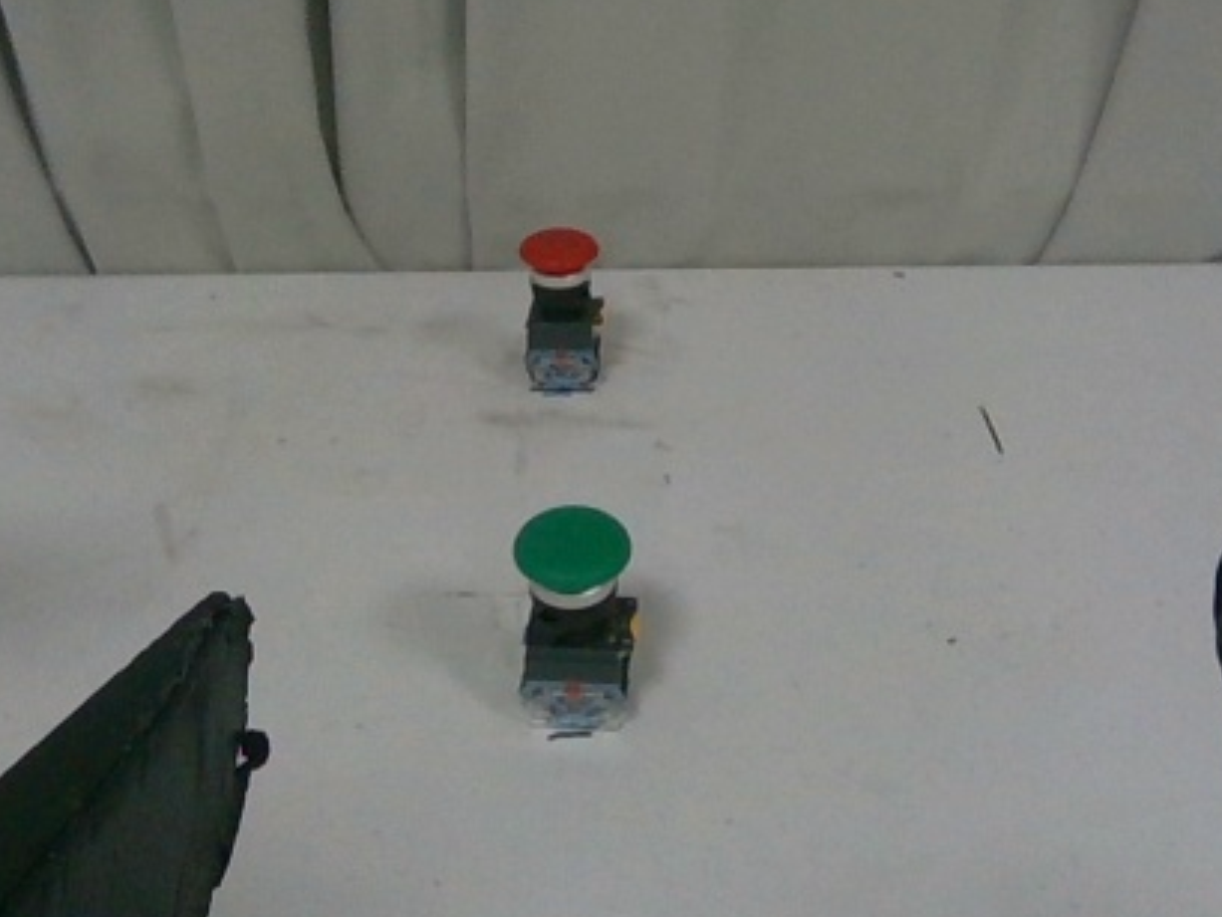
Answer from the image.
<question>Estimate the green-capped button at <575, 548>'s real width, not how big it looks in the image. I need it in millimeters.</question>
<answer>~37 millimeters</answer>
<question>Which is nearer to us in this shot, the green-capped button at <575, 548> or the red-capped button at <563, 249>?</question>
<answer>the green-capped button</answer>
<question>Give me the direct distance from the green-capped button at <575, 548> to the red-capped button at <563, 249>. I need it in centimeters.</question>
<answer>~21.9 centimeters</answer>
